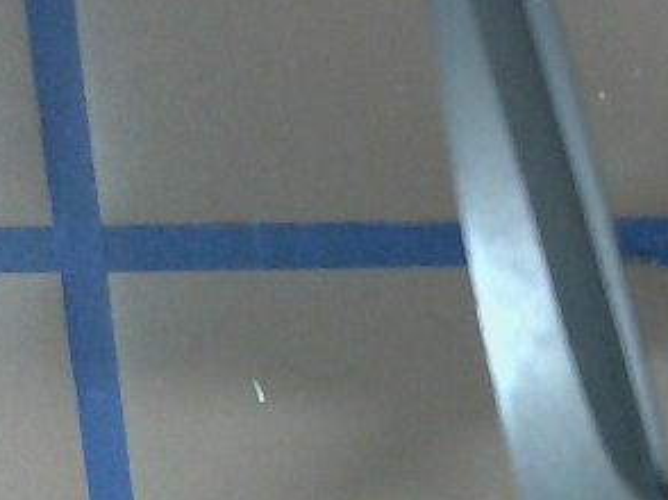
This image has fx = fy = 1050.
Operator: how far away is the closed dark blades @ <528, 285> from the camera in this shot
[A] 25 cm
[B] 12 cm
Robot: [B] 12 cm
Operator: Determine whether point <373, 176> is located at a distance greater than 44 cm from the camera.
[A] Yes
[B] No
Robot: [B] No
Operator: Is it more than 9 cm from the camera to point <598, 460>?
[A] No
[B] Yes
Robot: [B] Yes
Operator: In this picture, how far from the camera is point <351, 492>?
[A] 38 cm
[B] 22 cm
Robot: [B] 22 cm
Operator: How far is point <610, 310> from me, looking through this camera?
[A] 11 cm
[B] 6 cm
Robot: [A] 11 cm
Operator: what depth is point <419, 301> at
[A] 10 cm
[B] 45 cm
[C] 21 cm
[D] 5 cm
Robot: [C] 21 cm
